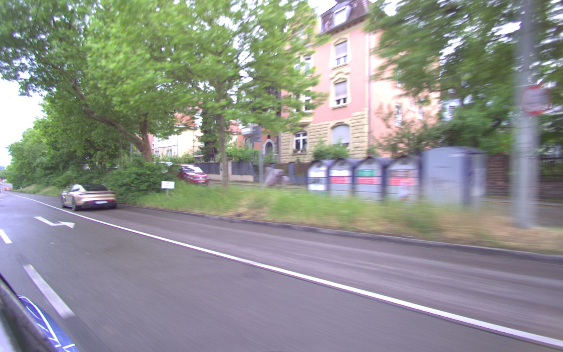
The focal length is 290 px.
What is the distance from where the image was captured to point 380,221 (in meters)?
7.09

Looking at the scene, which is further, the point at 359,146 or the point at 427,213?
the point at 359,146

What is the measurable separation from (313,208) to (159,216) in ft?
23.9

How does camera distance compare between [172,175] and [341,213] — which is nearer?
[341,213]

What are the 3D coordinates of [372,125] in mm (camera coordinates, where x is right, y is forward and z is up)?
(7151, 21960, 3635)

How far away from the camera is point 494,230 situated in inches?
220

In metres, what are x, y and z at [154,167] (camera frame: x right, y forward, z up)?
(-7.37, 17.51, 0.44)

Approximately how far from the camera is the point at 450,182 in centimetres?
733

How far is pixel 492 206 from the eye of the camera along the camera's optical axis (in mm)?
6055

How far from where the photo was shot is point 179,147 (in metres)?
50.6

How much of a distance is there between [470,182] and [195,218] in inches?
360

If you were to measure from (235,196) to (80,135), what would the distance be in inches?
864

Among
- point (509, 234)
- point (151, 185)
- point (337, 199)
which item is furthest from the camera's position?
point (151, 185)

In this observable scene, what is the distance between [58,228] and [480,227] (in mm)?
11635

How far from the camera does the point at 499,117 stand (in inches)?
633

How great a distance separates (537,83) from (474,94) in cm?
291

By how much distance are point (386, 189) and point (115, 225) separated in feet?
29.4

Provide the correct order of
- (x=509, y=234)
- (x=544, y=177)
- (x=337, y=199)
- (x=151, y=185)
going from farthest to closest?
(x=151, y=185) > (x=544, y=177) > (x=337, y=199) > (x=509, y=234)

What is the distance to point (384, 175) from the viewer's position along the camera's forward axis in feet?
28.9

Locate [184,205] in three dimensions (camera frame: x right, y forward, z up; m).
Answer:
(-4.24, 13.37, -1.35)

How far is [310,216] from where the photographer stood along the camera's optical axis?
332 inches

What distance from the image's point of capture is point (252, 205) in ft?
35.0

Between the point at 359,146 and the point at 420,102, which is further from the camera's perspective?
the point at 359,146
